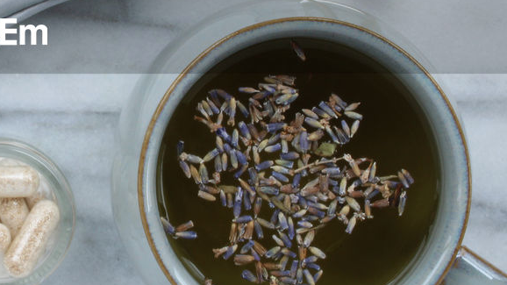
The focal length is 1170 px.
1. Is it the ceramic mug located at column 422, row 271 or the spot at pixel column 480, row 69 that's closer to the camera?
the ceramic mug located at column 422, row 271
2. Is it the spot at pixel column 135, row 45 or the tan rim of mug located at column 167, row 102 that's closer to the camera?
the tan rim of mug located at column 167, row 102
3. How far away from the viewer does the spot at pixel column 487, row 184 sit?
36.0 cm
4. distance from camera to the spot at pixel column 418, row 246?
29.8 cm
